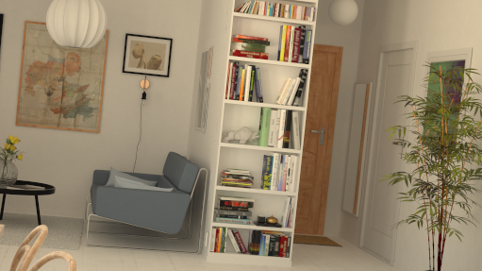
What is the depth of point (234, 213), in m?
6.99
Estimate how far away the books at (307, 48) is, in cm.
703.5
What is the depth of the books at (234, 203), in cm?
701.1
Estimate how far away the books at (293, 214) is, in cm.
708.1
